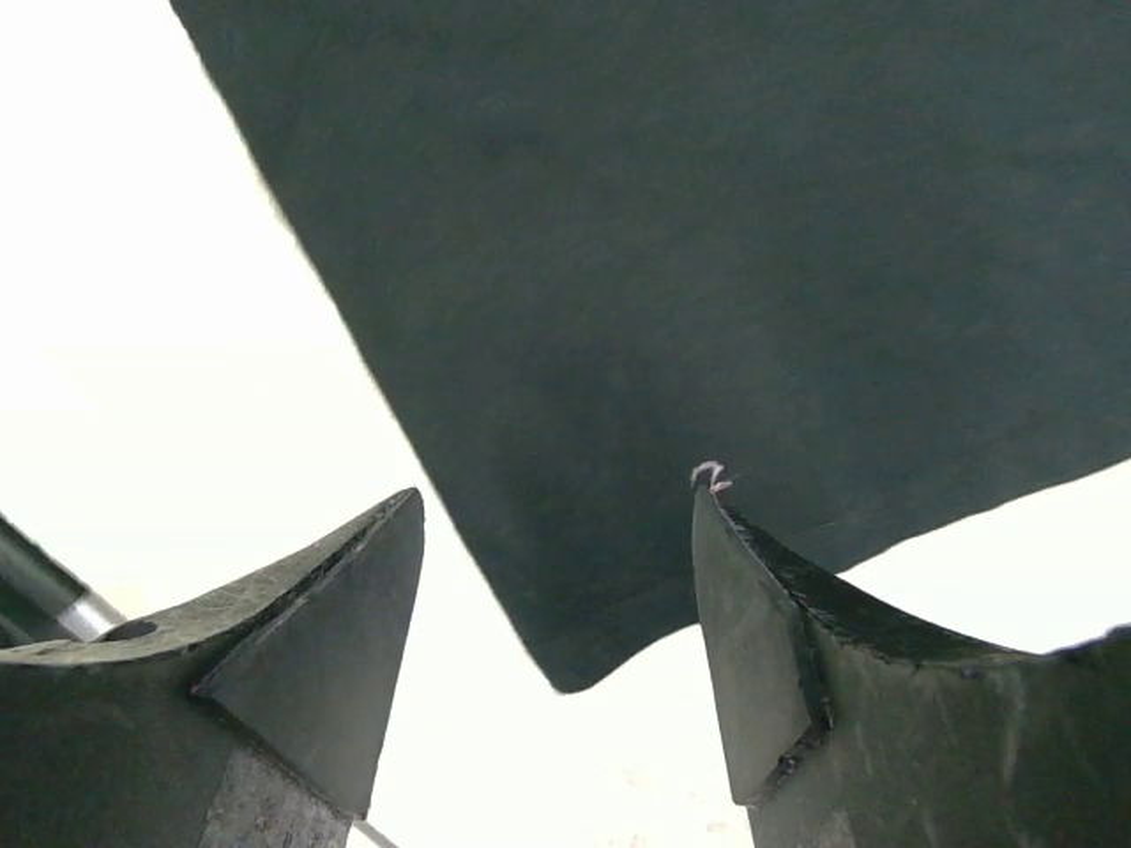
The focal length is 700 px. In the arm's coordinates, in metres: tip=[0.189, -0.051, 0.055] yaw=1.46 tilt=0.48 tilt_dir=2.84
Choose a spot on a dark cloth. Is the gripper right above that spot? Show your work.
Dark cloth: pixel (799, 242)
Going straight down, the gripper lands at: (545, 421)
Error right in the picture ≈ 0.067 m
Error up in the picture ≈ 0.048 m
Picture right, in the arm's axes = (cos(yaw), sin(yaw)) = (cos(1.46), sin(1.46)) = (0.111, 0.994)
Picture up, in the arm's axes = (-sin(yaw), cos(yaw)) = (-0.994, 0.111)
Move = error right × picture right + error up × picture up = 0.067 × (0.111, 0.994) + 0.048 × (-0.994, 0.111) = (-0.040, 0.072) m
Target = tip + move = (0.189, -0.051) + (-0.040, 0.072) = (0.149, 0.021) m
Distance to move = √((-0.040)² + 0.072²) = 0.082 m
Lined up (within 0.02 m)? 0.082 ≥ 0.02, so no
